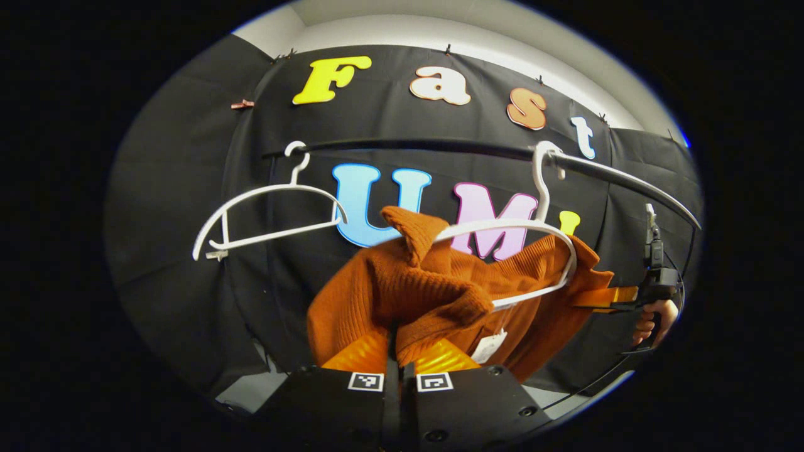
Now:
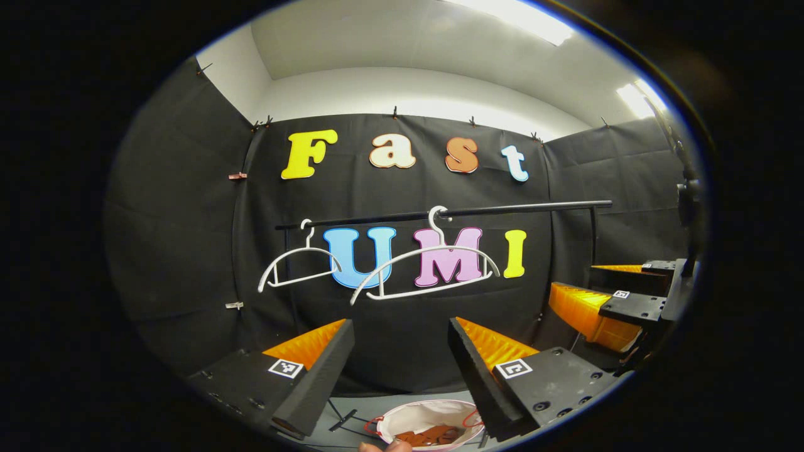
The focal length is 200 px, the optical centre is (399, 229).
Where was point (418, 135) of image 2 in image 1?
[475, 75]
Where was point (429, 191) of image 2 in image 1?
[484, 138]
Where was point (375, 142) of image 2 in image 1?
[420, 72]
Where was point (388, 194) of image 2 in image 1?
[429, 132]
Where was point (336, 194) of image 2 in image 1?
[358, 123]
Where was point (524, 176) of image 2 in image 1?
[591, 153]
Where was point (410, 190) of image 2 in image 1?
[459, 131]
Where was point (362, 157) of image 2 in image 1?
[401, 84]
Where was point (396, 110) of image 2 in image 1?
[449, 48]
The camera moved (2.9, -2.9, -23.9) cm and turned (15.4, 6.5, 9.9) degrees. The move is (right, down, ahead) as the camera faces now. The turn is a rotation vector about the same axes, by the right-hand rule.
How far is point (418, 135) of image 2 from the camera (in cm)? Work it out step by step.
In image 1: (475, 75)
Lens distortion: too large to triangulate
Estimated depth ≈ 107.7 cm
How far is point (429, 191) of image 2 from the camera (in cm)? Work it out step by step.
In image 1: (484, 138)
Lens distortion: too large to triangulate
Estimated depth ≈ 100.3 cm
